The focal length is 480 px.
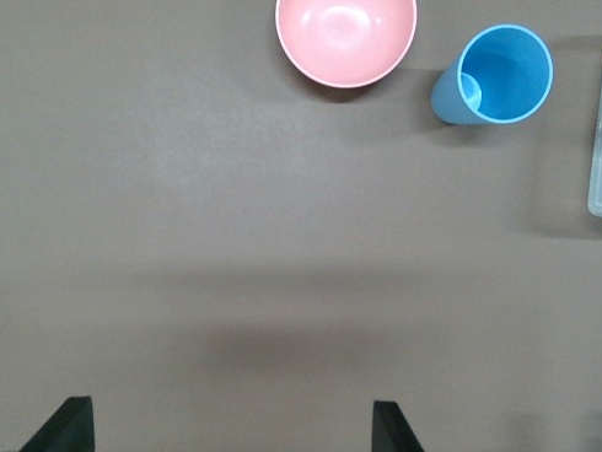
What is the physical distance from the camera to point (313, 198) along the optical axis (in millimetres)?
524

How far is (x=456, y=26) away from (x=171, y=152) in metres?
0.334

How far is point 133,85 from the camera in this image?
49.9 centimetres

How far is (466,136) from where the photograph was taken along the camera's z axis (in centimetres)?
53.2

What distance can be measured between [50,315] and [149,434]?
0.581 ft

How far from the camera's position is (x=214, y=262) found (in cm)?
52.0

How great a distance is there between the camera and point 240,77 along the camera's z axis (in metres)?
0.508

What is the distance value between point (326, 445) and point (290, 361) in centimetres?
11.0

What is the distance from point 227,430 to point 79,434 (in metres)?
0.440

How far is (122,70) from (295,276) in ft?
0.953

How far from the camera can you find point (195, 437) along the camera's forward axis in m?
0.535

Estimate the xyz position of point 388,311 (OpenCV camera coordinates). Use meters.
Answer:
(0.098, 0.096, 0.540)

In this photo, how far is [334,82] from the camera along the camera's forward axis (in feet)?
1.535

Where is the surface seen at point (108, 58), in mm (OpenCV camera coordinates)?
(-205, -179, 495)

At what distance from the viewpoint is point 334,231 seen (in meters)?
0.528

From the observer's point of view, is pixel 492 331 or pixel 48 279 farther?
pixel 492 331

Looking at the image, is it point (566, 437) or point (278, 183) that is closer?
point (278, 183)

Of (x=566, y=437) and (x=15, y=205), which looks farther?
(x=566, y=437)

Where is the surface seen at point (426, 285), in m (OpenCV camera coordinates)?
(0.140, 0.067, 0.541)

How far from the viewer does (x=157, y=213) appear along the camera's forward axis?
511mm

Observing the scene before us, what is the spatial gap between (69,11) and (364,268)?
41.9 centimetres
